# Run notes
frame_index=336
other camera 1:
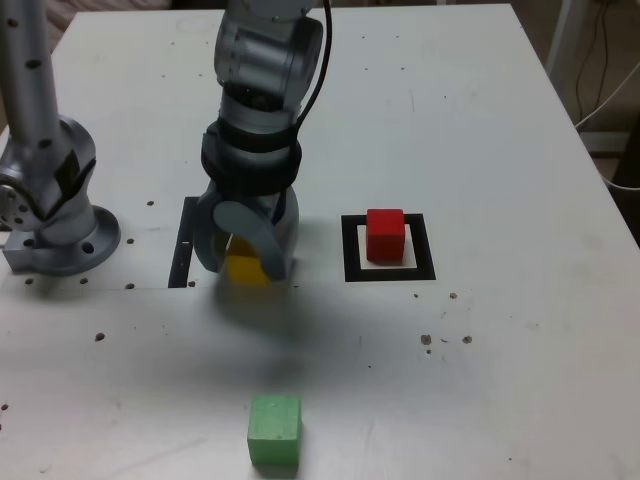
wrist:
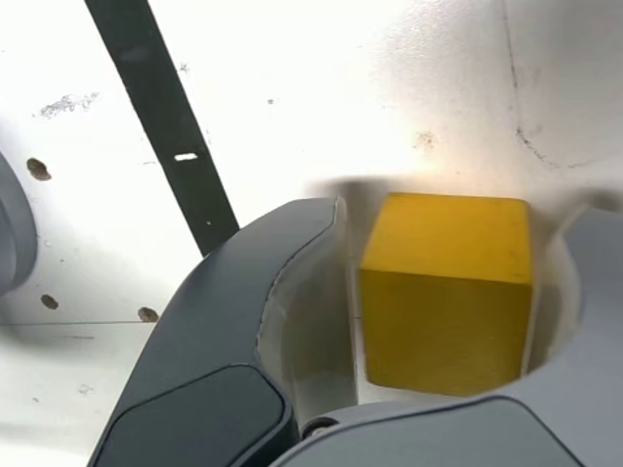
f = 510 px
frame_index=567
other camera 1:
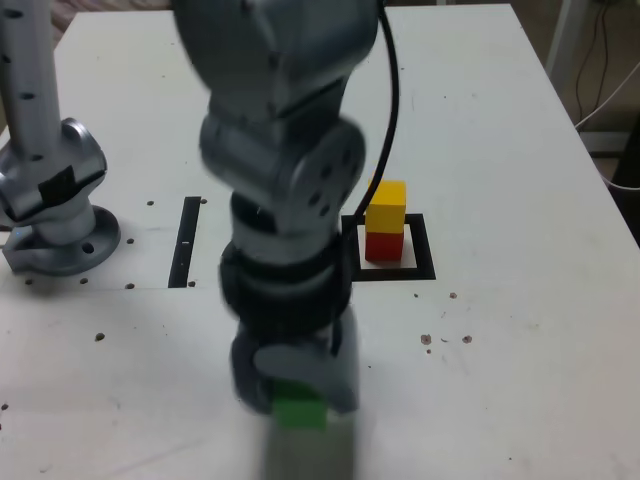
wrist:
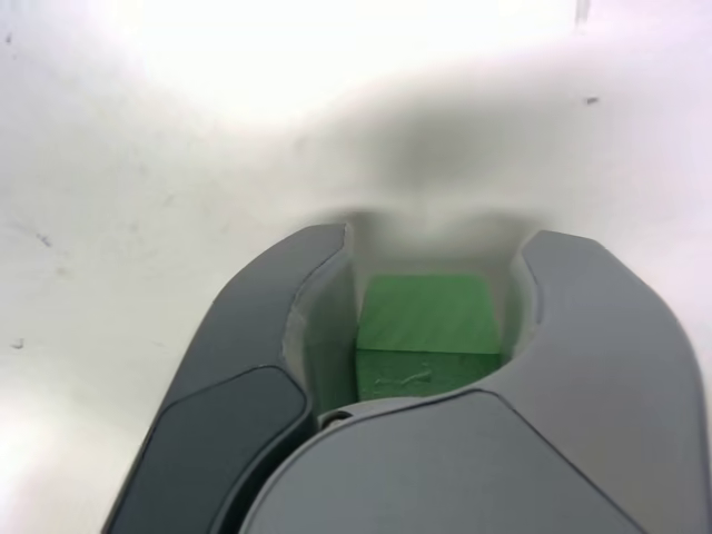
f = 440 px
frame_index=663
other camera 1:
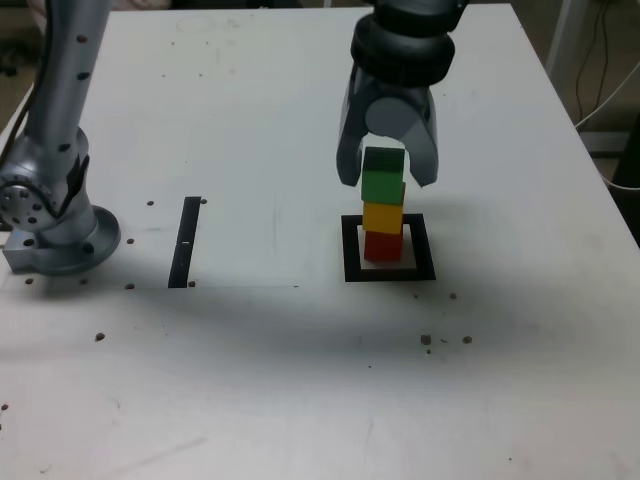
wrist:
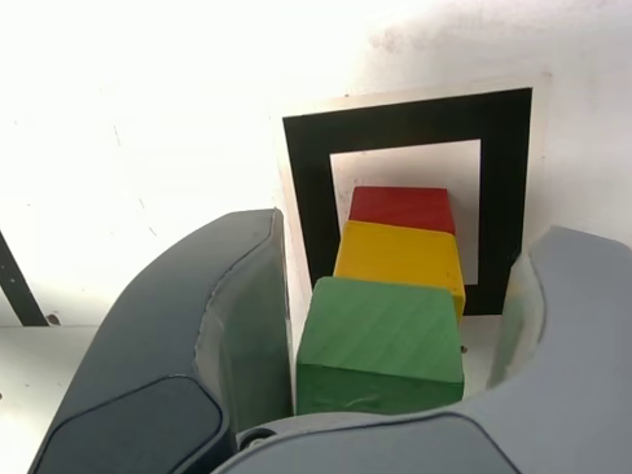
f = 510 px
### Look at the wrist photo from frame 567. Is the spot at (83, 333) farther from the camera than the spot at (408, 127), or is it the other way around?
spot at (83, 333)

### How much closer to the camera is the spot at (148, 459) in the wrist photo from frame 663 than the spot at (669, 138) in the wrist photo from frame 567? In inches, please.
3.6

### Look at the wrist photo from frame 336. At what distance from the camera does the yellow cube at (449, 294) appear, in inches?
4.5

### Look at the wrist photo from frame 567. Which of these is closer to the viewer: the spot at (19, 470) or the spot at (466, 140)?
spot at (466, 140)

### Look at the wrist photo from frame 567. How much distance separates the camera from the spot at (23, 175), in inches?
6.9

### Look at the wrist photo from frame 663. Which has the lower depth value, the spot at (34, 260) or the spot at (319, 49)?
spot at (319, 49)

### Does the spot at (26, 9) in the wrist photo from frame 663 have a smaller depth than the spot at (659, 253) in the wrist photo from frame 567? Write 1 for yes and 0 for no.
0

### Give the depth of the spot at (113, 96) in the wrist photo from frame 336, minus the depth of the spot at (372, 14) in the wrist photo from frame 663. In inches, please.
-1.2

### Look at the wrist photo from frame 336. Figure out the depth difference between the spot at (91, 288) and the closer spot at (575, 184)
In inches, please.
3.3

